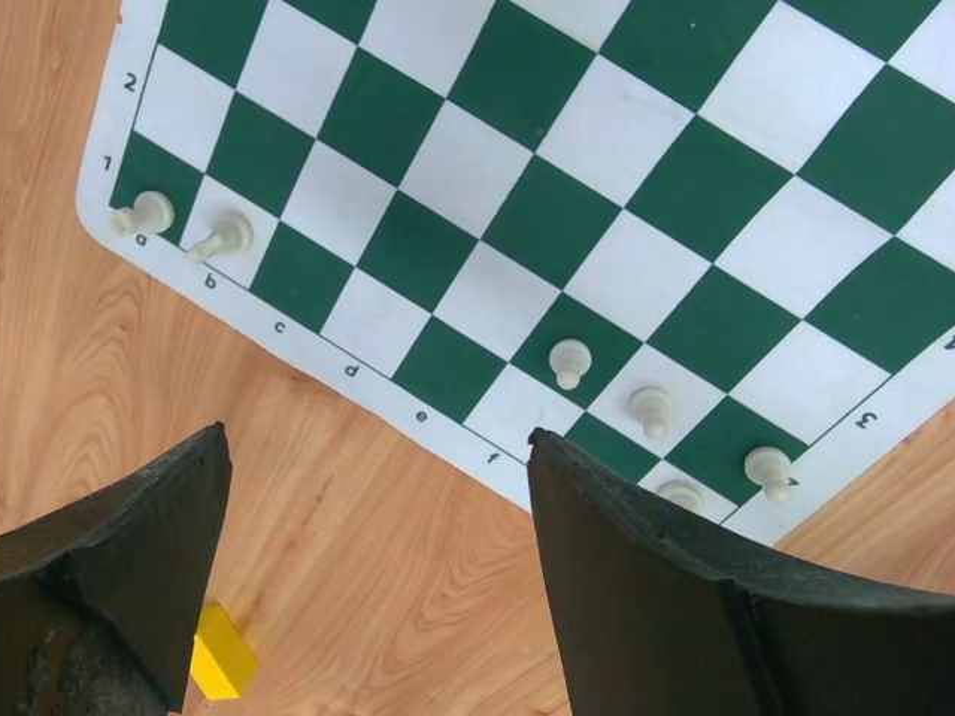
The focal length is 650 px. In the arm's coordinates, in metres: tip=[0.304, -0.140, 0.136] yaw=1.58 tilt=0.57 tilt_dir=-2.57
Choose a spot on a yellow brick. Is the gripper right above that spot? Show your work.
Yellow brick: pixel (226, 664)
Where the gripper would land: (478, 291)
Error right in the picture ~ -0.128 m
Error up in the picture ~ -0.239 m
Picture right, in the arm's axes = (cos(yaw), sin(yaw)) = (cos(1.58), sin(1.58)) = (-0.009, 1.000)
Picture up, in the arm's axes = (-sin(yaw), cos(yaw)) = (-1.000, -0.009)
Move = error right * picture right + error up * picture up = -0.128 * (-0.009, 1.000) + (-0.239) * (-1.000, -0.009) = (0.240, -0.126) m
New position = tip + move = (0.304, -0.140) + (0.240, -0.126) = (0.544, -0.266) m
Length of the move = sqrt(0.240**2 + (-0.126)**2) = 0.271 m
Lined up (within 0.02 m)? 0.271 >= 0.02, so no
